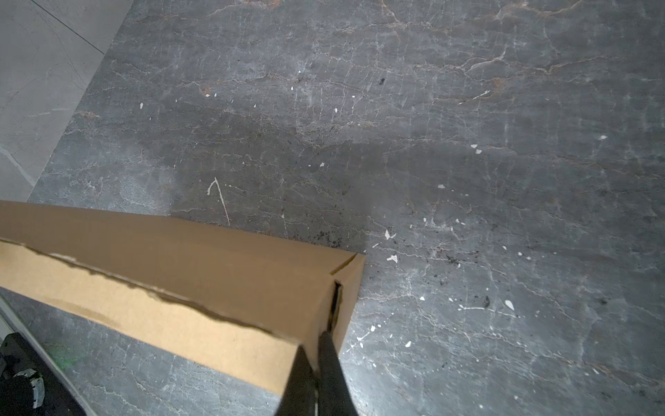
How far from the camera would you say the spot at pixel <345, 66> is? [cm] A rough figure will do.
31 cm.
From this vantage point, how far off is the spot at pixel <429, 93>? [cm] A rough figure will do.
27 cm.
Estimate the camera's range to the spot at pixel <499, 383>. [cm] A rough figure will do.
21 cm.
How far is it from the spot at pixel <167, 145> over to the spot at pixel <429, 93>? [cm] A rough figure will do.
38 cm.
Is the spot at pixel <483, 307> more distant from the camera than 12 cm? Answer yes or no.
Yes.
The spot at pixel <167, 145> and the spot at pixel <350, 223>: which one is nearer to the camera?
The spot at pixel <350, 223>.
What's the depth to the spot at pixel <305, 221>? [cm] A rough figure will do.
29 cm.
